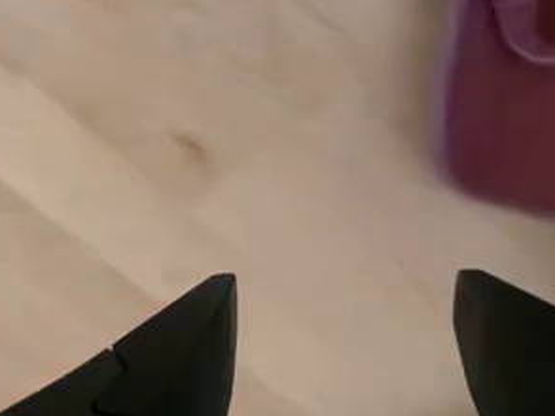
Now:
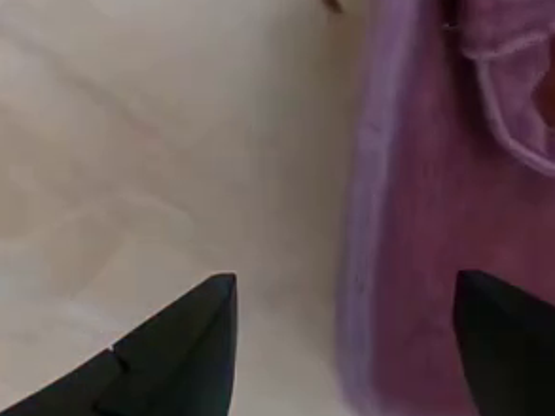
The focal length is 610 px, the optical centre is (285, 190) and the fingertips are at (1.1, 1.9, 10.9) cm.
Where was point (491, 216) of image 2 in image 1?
[511, 84]
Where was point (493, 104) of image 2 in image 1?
[505, 29]
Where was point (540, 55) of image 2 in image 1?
[532, 5]
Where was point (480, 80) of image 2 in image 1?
[498, 17]
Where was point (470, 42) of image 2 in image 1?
out of view
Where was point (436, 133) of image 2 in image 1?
[483, 42]
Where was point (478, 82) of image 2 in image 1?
[498, 18]
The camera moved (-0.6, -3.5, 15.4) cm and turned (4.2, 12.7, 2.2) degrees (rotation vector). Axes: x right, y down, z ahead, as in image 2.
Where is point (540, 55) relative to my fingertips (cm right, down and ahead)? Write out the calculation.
In image 1: (532, 5)
Lens distortion: small
With the camera's turn undone = (532, 5) rotated by (-4.2, -12.7, -2.2) degrees = (377, 56)
Parallax in x = 377 - 540 = -163 px
Pixels from centre = 377 - 285 = 92 px
Depth = (focal length × move right - pixels from centre × move ahead) / parallax = (610 × (-0.6) - 92 × 15.4) / (-163) = (-366 - 1416.8) / (-163) = -1782.8 / (-163) = 10.9 cm
Right of the camera = (x - centre x) × depth / focal length = (540 - 285) × 10.9 / 610 = 4.6 cm
Down from the camera = (y - centre y) × depth / focal length = (55 - 190) × 10.9 / 610 = -2.4 cm
Offset = (right, down, depth) - fingertips = (4.6, -2.4, 10.9) - (1.1, 1.9, 10.9) = (3.5, -4.3, 0.0) cm
Between the fingers? no
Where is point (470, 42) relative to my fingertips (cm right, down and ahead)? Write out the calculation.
In image 1: out of view, so can't triangulate
Depth ≈ 11.4 cm
Right of the camera = (x - centre x) × depth / focal length = (470 - 285) × 11.4 / 610 = 3.5 cm
Down from the camera = (y - centre y) × depth / focal length = (42 - 190) × 11.4 / 610 = -2.8 cm
Offset = (right, down, depth) - fingertips = (3.5, -2.8, 11.4) - (1.1, 1.9, 10.9) = (2.4, -4.7, 0.5) cm
Between the fingers? no
